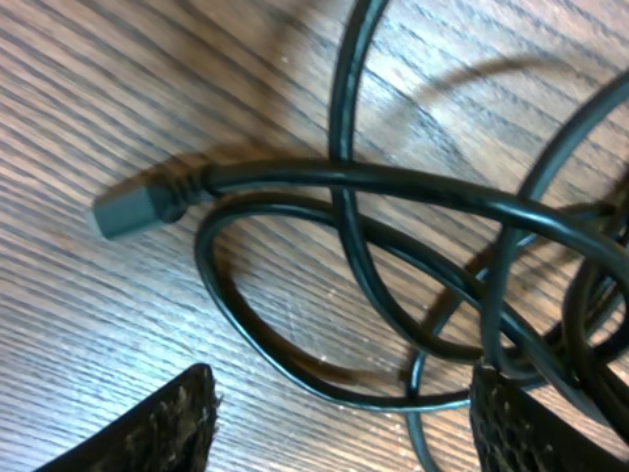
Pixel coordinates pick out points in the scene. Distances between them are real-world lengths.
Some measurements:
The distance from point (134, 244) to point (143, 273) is 0.3 in.
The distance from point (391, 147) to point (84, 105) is 3.0 in.
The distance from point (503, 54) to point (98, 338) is 5.3 in.
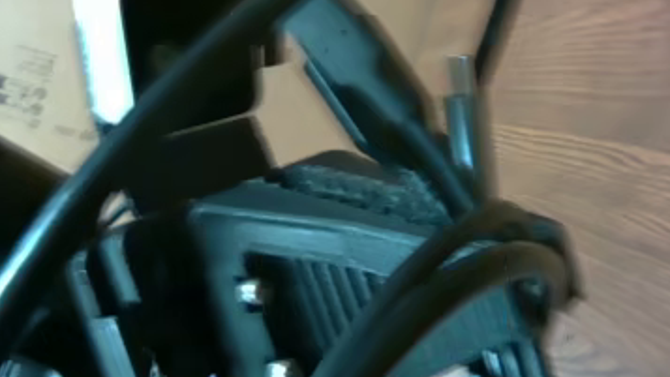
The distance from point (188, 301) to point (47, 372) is 4.5 in.
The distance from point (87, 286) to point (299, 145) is 32.4 in.
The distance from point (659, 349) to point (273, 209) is 16.2 in.
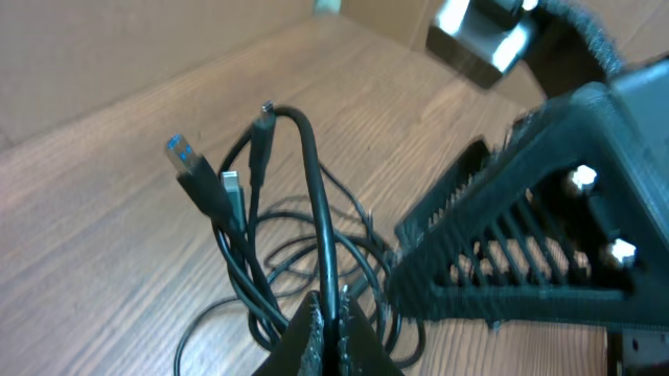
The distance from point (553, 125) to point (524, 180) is 0.6 in.
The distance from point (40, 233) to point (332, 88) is 19.2 in.
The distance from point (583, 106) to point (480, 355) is 14.8 in.
